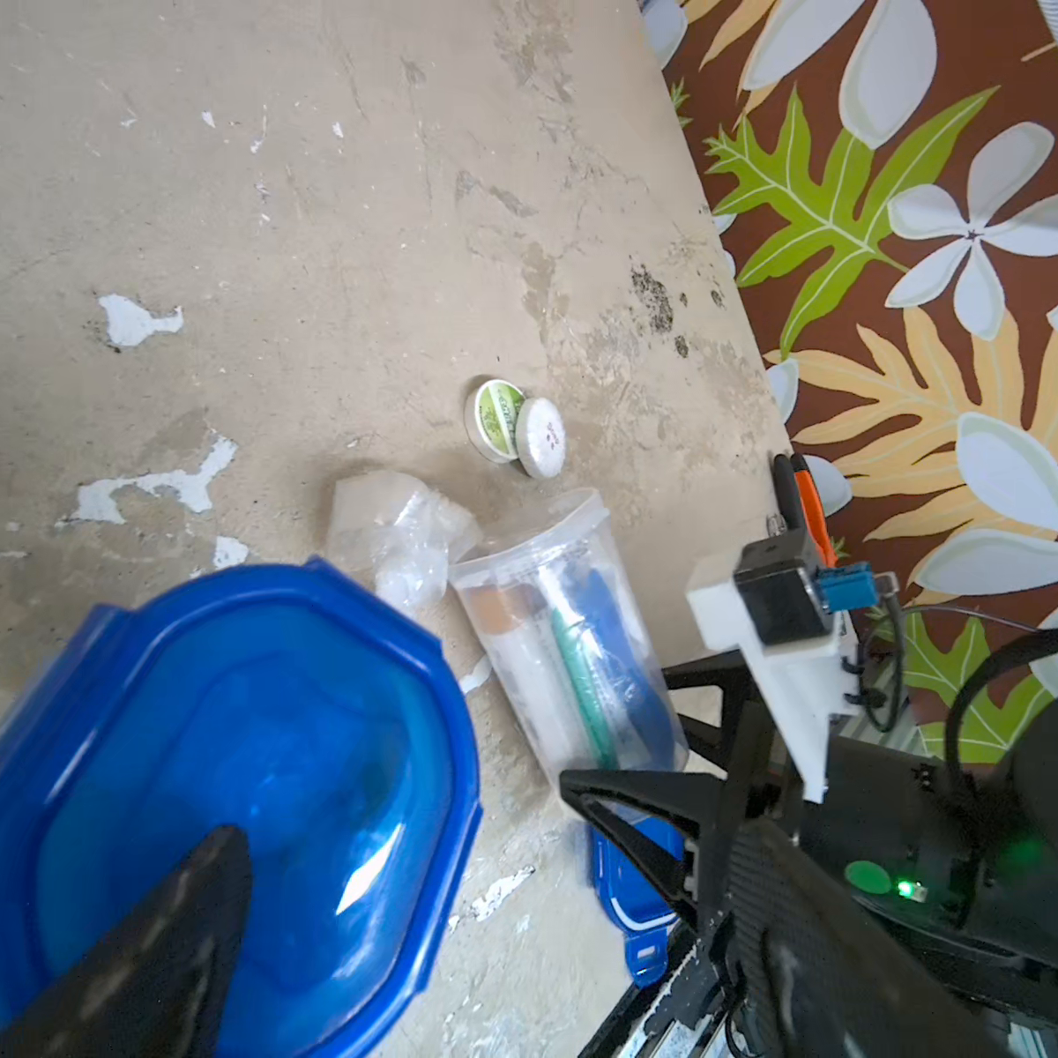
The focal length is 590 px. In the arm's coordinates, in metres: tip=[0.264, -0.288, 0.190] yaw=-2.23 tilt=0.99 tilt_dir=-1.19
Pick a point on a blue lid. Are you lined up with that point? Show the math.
Blue lid: at (255, 703)
Where the gripper would land if lowered vertically: (411, 837)
Error right in the image ≈ -0.033 m
Error up in the image ≈ 0.023 m
Image right, in the arm's axes = (cos(yaw), sin(yaw)) = (cos(-2.23), sin(-2.23)) = (-0.612, -0.790)
Image up, in the arm's axes = (-sin(yaw), cos(yaw)) = (0.790, -0.612)
Move = error right × image right + error up × image up = -0.033 × (-0.612, -0.790) + 0.023 × (0.790, -0.612) = (0.038, 0.012) m
Target = tip + move = (0.264, -0.288) + (0.038, 0.012) = (0.302, -0.276) m
Length of the move = √(0.038² + 0.012²) = 0.040 m
Lined up (within 0.02 m)? 0.040 ≥ 0.02, so no
